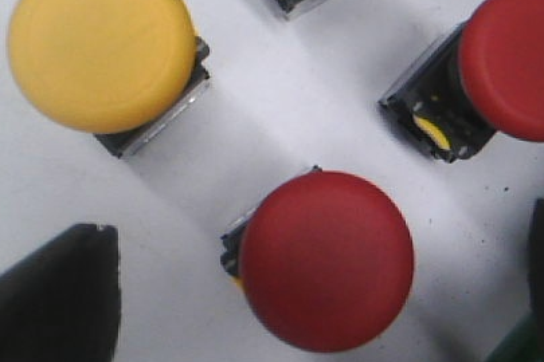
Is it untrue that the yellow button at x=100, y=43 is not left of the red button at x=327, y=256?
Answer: yes
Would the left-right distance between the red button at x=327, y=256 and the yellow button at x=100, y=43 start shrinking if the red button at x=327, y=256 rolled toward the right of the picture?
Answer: no
